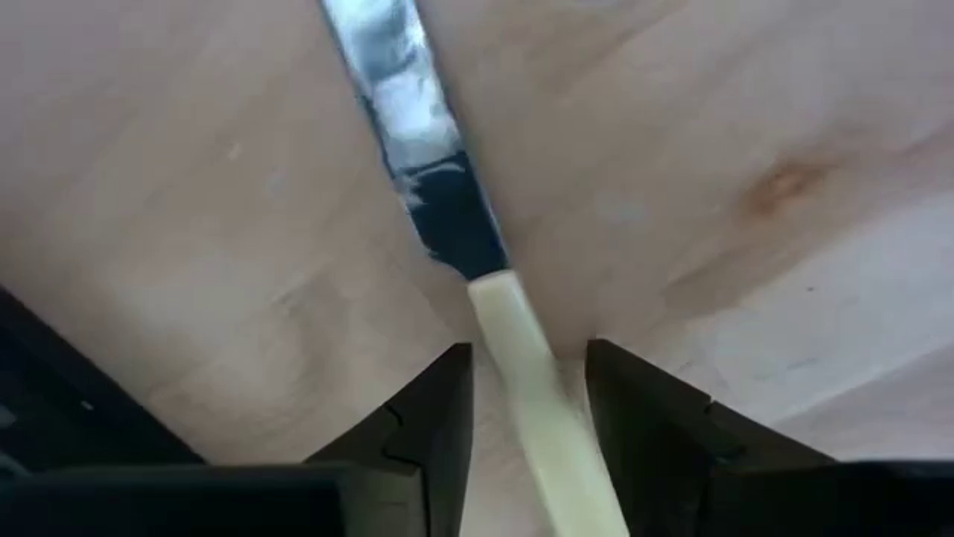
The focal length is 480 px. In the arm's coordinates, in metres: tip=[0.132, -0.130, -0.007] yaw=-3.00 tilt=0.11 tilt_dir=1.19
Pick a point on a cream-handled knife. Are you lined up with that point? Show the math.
Cream-handled knife: at (507, 322)
Spot straight below the gripper: (525, 341)
Error right in the picture: about -0.004 m
Error up in the picture: about 0.005 m
Picture right, in the arm's axes = (cos(yaw), sin(yaw)) = (cos(-3.00), sin(-3.00)) = (-0.990, -0.141)
Picture up, in the arm's axes = (-sin(yaw), cos(yaw)) = (0.141, -0.990)
Move = error right * picture right + error up * picture up = -0.004 * (-0.990, -0.141) + 0.005 * (0.141, -0.990) = (0.005, -0.004) m
Target = tip + move = (0.132, -0.130) + (0.005, -0.004) = (0.137, -0.134) m
Length of the move = sqrt(0.005^2 + (-0.004)^2) = 0.006 m
Lined up (within 0.02 m)? 0.006 < 0.02, so yes
